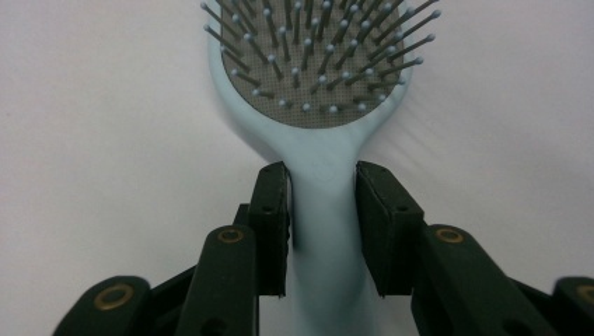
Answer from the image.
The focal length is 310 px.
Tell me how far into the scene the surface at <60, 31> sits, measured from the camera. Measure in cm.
About 12.4 cm from the camera.
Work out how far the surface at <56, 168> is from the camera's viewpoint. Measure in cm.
The depth is 11.5 cm.
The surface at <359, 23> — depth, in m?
I'd say 0.090 m.
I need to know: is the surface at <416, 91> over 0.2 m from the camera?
Nope.
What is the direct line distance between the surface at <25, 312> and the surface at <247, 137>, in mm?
approx 100 mm
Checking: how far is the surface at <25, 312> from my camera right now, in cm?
Around 10.8 cm.
